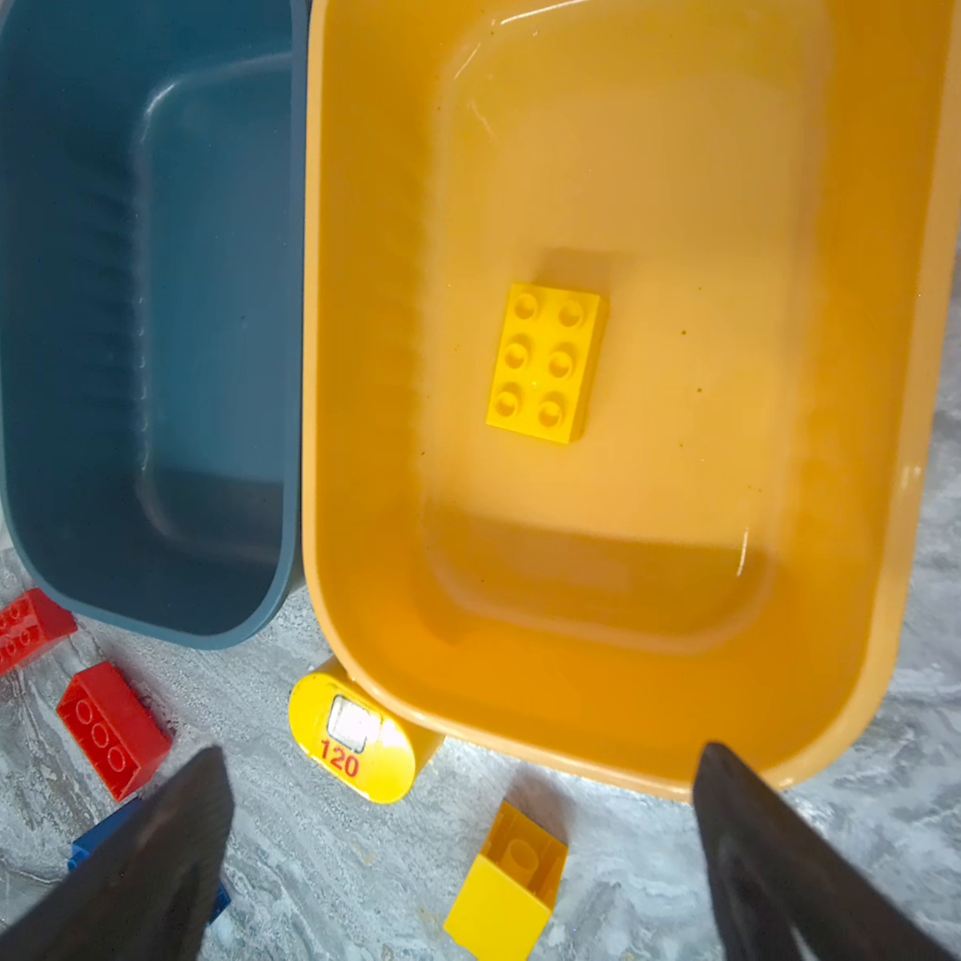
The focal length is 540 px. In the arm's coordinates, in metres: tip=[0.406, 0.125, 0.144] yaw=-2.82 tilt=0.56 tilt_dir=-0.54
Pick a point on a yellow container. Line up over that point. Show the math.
Yellow container: at (637, 592)
Going straight down, the gripper lands at: (575, 588)
Gap right in the image ≈ 0.023 m
Gap up in the image ≈ 0.001 m
Image right, in the arm's axes = (cos(yaw), sin(yaw)) = (cos(-2.82), sin(-2.82)) = (-0.949, -0.316)
Image up, in the arm's axes = (-sin(yaw), cos(yaw)) = (0.316, -0.949)
Move = gap right * image right + gap up * image up = 0.023 * (-0.949, -0.316) + 0.001 * (0.316, -0.949) = (-0.022, -0.008) m
New position = tip + move = (0.406, 0.125) + (-0.022, -0.008) = (0.384, 0.117) m
Distance to move = sqrt((-0.022)^2 + (-0.008)^2) = 0.023 m
Lined up to begin with (within 0.02 m)? 0.023 >= 0.02, so no
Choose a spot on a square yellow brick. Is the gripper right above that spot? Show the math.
Square yellow brick: at (546, 358)
Going straight down, the gripper lands at: (575, 588)
Gap right in the image ≈ -0.006 m
Gap up in the image ≈ 0.080 m
Image right, in the arm's axes = (cos(yaw), sin(yaw)) = (cos(-2.82), sin(-2.82)) = (-0.949, -0.316)
Image up, in the arm's axes = (-sin(yaw), cos(yaw)) = (0.316, -0.949)
Move = gap right * image right + gap up * image up = -0.006 * (-0.949, -0.316) + 0.080 * (0.316, -0.949) = (0.031, -0.074) m
New position = tip + move = (0.406, 0.125) + (0.031, -0.074) = (0.437, 0.051) m
Distance to move = sqrt(0.031^2 + (-0.074)^2) = 0.080 m
Lined up (within 0.02 m)? 0.080 >= 0.02, so no
